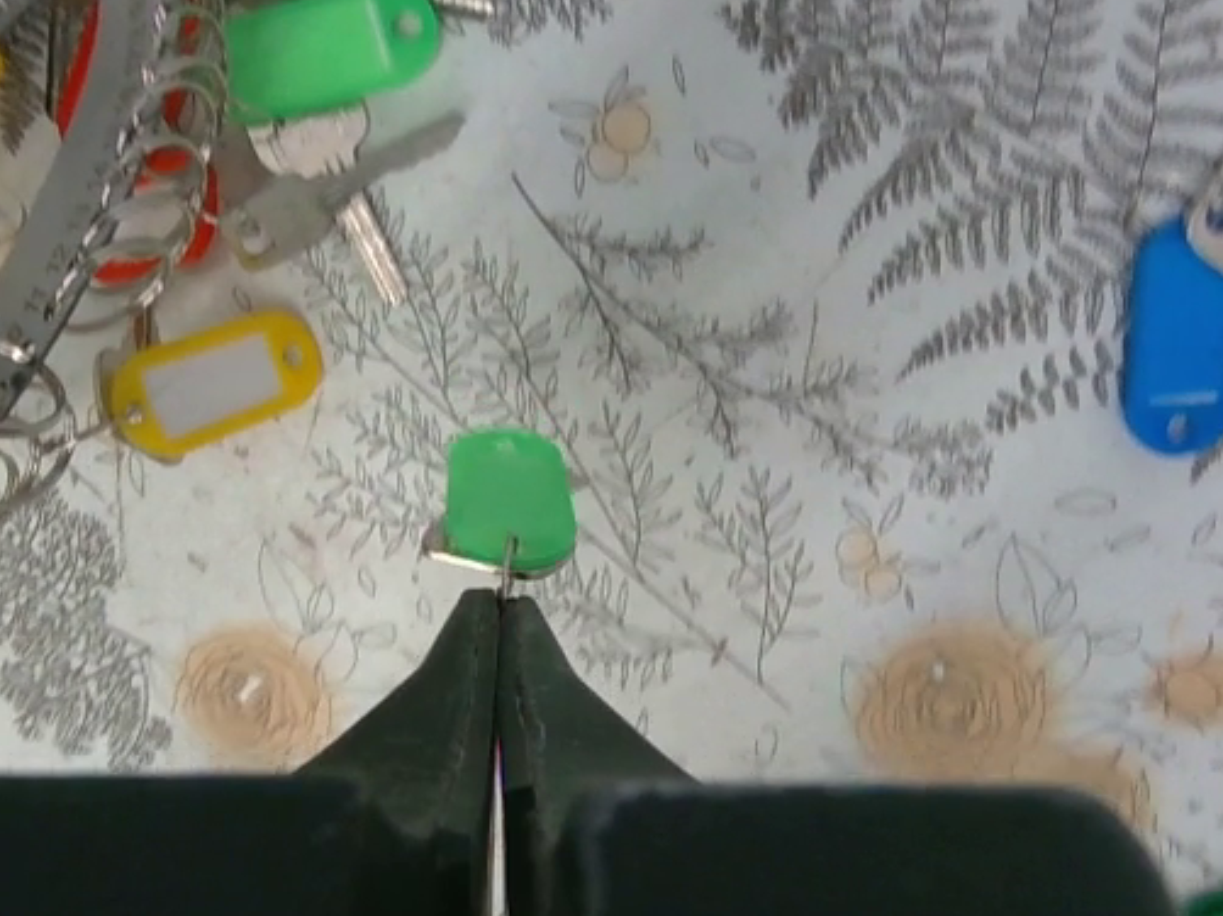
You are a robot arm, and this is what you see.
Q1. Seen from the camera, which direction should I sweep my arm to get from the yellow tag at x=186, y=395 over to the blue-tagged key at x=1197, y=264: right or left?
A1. right

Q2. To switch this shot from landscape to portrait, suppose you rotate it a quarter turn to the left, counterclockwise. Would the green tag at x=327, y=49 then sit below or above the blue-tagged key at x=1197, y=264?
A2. below

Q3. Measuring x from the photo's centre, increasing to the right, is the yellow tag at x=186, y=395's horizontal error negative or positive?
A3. negative

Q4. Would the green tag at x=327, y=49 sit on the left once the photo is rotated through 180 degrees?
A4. no

